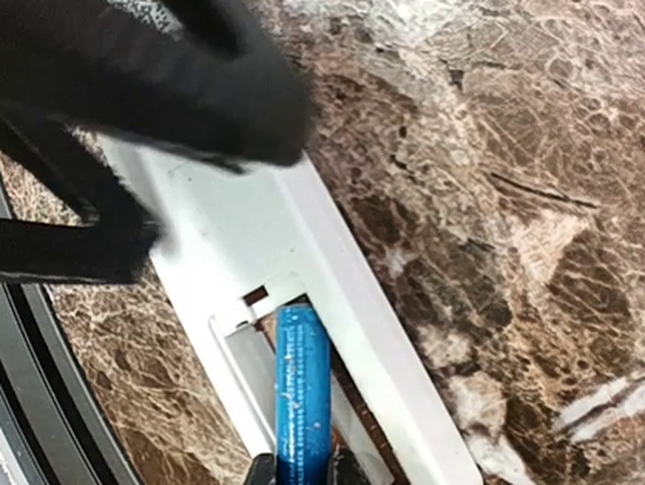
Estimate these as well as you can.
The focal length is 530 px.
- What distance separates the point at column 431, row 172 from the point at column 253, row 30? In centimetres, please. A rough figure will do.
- About 5 centimeters.
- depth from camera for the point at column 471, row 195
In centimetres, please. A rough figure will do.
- 10 centimeters from the camera.
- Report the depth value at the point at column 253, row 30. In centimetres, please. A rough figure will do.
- I'd say 6 centimeters.
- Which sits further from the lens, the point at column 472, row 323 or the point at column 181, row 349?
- It's the point at column 181, row 349.
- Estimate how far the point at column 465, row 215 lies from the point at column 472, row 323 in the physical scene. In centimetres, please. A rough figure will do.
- 2 centimeters
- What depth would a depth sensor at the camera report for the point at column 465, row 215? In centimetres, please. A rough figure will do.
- 10 centimeters or so.
